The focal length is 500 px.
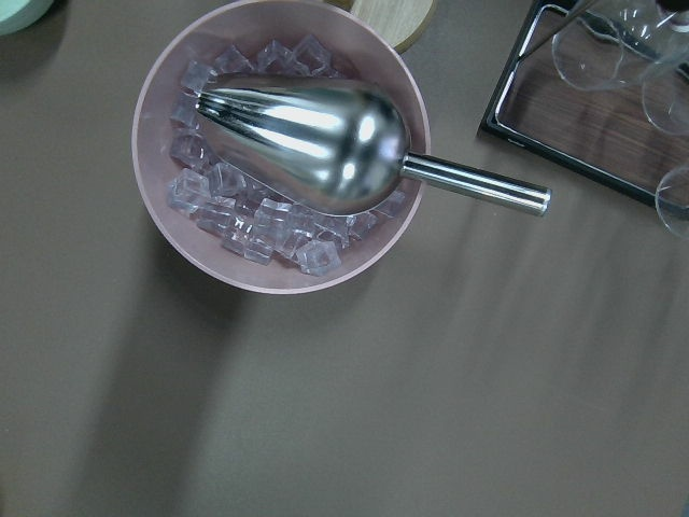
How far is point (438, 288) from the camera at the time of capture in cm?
43.5

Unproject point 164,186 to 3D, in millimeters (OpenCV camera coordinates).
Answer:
(-128, -49, 351)

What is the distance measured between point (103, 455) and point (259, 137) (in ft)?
0.992

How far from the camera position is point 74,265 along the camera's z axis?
416 millimetres

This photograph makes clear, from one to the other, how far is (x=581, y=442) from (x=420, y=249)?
0.743 feet

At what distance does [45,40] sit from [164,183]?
185mm

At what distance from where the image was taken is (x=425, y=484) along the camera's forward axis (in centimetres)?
43.7

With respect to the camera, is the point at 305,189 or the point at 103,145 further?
the point at 103,145

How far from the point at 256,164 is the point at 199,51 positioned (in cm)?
8.9

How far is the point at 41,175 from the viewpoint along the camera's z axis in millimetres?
413

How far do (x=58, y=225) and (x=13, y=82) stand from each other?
12.4cm

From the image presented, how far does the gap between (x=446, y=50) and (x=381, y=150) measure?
17.2 cm

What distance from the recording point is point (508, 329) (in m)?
0.439

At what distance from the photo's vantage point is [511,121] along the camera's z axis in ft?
1.415

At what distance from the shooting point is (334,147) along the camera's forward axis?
1.046ft

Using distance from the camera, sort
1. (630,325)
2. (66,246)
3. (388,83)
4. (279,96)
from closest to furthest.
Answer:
(279,96) < (388,83) < (66,246) < (630,325)

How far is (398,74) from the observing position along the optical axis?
33.9 centimetres

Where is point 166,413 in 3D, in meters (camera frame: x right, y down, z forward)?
(-0.153, 0.133, 0.423)

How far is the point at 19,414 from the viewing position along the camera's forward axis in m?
0.416

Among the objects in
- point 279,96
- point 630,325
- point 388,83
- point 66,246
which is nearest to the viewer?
point 279,96

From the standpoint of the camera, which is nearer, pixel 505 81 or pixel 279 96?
pixel 279 96

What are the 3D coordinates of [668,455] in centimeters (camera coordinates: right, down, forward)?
(29.2, 18.0, 45.0)
